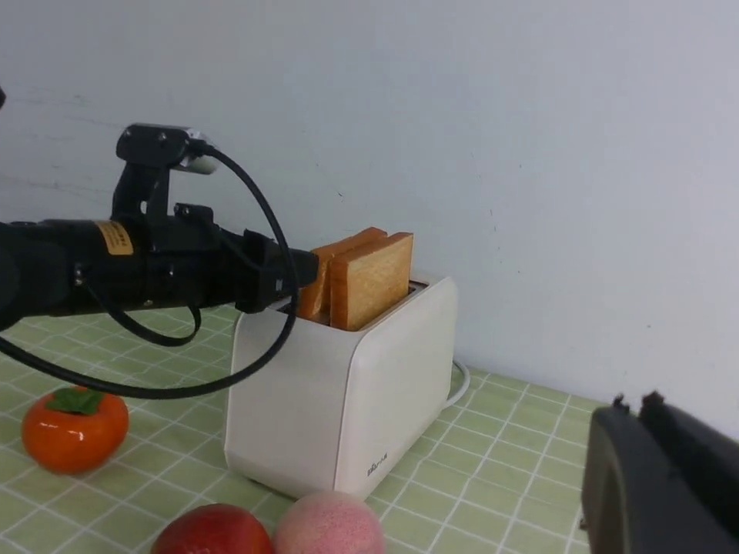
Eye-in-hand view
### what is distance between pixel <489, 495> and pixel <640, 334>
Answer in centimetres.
27cm or so.

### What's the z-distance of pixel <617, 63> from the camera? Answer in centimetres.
About 70cm.

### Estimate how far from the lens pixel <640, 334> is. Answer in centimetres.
Approximately 76cm.

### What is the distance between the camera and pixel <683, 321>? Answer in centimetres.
Roughly 74cm from the viewpoint.

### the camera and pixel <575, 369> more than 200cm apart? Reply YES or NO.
NO

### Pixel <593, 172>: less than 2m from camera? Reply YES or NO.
YES

